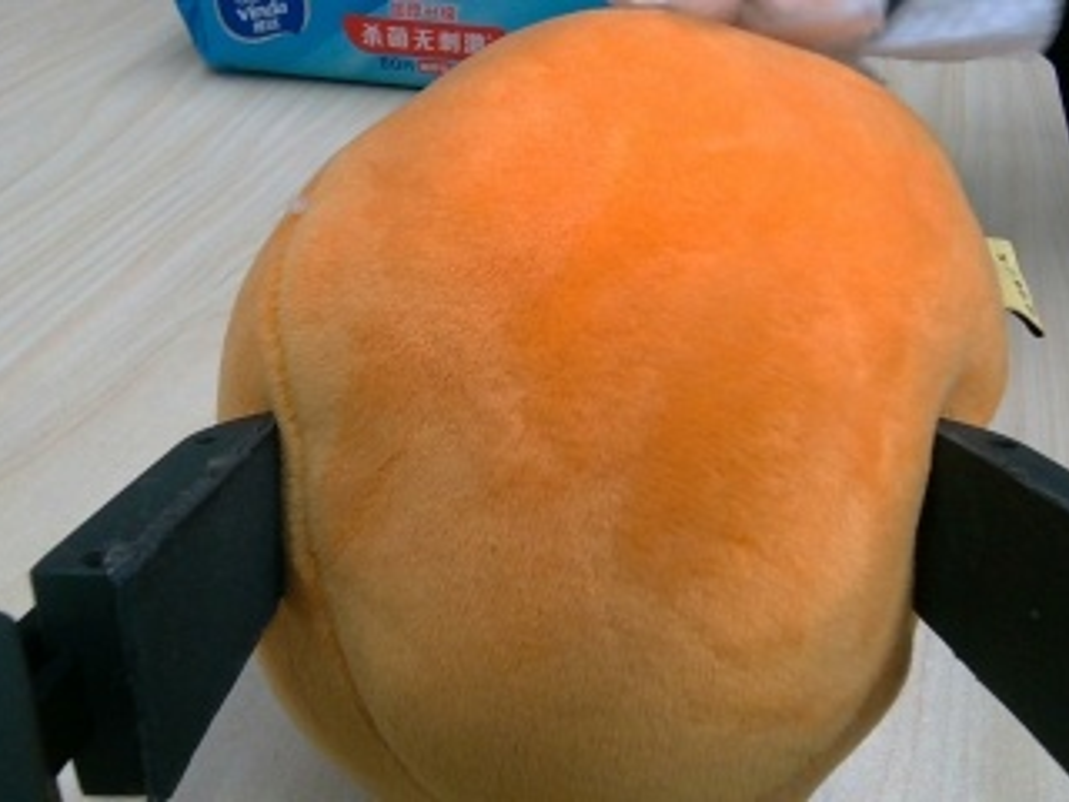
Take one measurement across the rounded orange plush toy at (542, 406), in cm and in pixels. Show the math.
True span ~ 10.0 cm
Opposite edges: (222, 406), (993, 406)
Apparent span = 993 - 222 = 771 px
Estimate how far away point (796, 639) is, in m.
0.070
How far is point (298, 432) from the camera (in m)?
0.082
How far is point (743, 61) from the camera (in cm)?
8.8
